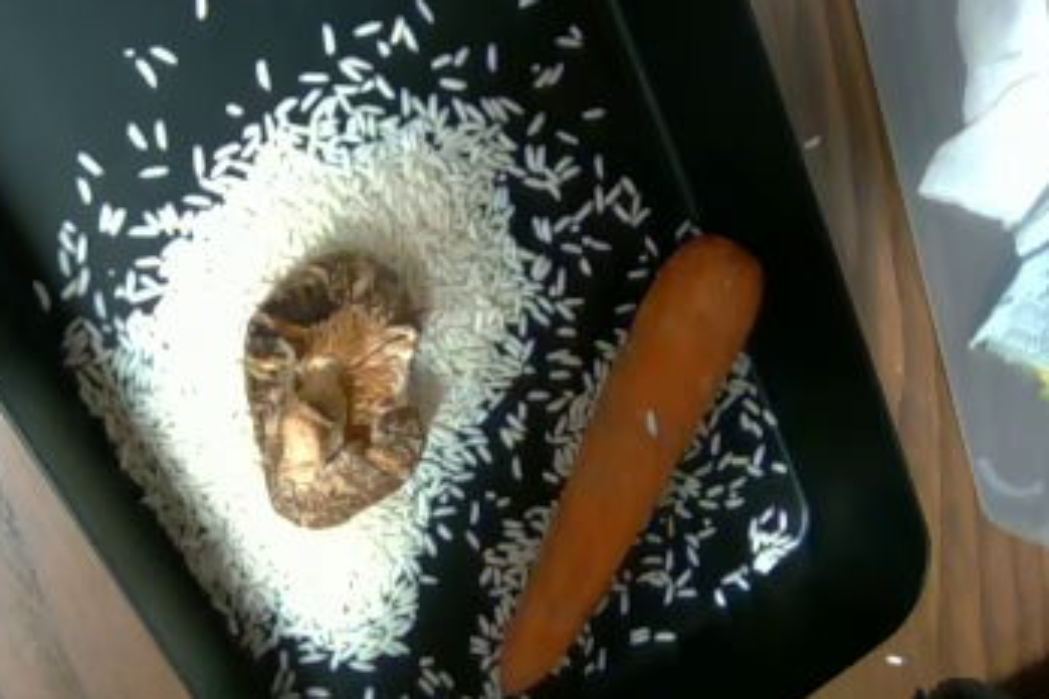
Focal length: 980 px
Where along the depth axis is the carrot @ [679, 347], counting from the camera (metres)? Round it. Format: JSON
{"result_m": 0.25}

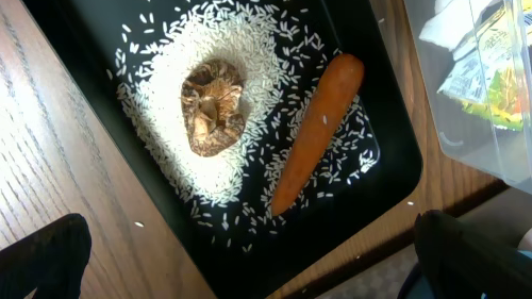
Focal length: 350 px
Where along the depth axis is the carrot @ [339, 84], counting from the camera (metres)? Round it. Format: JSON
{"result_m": 0.25}

